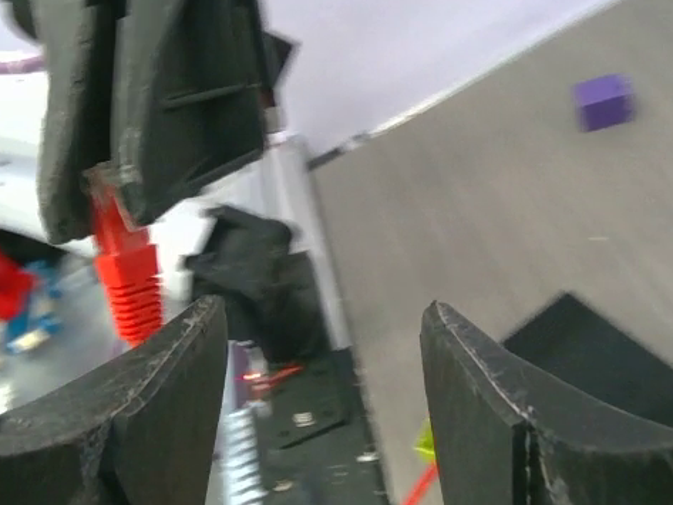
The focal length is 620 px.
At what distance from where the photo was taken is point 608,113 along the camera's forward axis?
53.0 cm

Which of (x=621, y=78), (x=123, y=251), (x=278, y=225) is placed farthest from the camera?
(x=621, y=78)

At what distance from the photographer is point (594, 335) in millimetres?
426

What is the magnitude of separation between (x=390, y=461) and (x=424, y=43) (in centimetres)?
48.7

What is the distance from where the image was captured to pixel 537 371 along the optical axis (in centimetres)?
9.8

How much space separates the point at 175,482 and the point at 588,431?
0.210ft

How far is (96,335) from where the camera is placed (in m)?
0.719

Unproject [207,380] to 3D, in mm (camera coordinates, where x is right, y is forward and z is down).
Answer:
(-25, 122, 25)

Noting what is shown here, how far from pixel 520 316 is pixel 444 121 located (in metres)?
0.268

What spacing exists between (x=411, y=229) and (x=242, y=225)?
18.3 centimetres

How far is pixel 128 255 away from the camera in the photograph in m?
0.146

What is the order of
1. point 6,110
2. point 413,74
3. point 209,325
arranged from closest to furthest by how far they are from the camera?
point 209,325
point 6,110
point 413,74

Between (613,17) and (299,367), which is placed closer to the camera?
(299,367)

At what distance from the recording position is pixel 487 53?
74.6 centimetres

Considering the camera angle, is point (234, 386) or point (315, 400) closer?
point (315, 400)

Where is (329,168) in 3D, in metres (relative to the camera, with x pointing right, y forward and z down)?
(-0.008, 0.709, -0.097)

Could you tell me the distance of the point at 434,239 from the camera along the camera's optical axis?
56.4cm

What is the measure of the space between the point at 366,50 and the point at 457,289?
338 mm

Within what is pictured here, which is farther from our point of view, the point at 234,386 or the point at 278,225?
the point at 234,386

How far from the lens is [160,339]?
0.113m

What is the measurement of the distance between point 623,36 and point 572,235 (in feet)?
0.834

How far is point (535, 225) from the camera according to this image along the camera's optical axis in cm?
51.8

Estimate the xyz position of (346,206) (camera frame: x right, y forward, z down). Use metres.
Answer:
(0.011, 0.653, -0.048)
